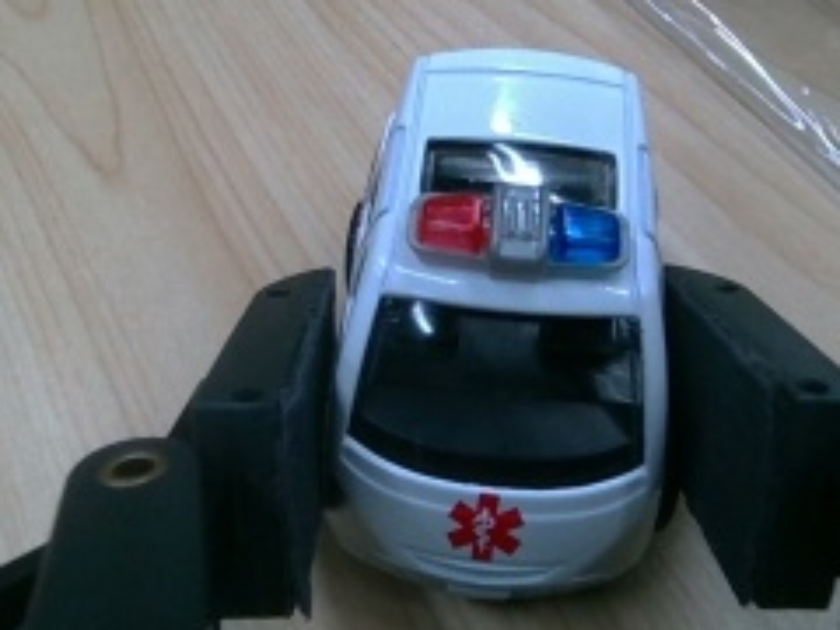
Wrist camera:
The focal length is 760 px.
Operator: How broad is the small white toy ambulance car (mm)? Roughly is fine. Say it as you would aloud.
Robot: Thirty-three millimetres
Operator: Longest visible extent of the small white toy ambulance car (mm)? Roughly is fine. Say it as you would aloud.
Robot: Sixty-one millimetres
